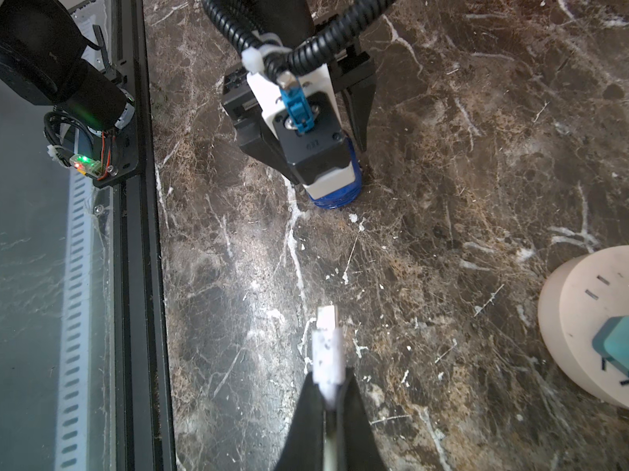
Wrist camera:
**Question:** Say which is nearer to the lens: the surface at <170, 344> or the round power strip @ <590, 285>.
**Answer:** Weighing the surface at <170, 344> against the round power strip @ <590, 285> for camera distance, the nearer is the round power strip @ <590, 285>.

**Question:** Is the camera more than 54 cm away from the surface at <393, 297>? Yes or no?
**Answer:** no

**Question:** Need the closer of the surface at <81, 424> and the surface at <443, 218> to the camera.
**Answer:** Of the surface at <81, 424> and the surface at <443, 218>, the camera is closer to the surface at <443, 218>.

